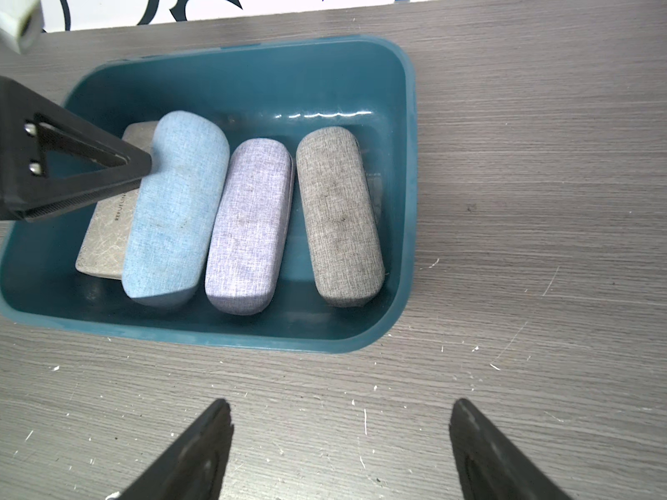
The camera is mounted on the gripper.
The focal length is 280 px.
Seen from the wrist camera, the light blue case located at (177,207) is offset from the fingertips by 14.5 cm to the left.
The along-axis distance from the fingertips to the light blue case located at (177,207) works out to 16.0 cm.
In the gripper frame, the vertical correction needed to align with the light blue case located at (177,207) is 1.4 cm up.
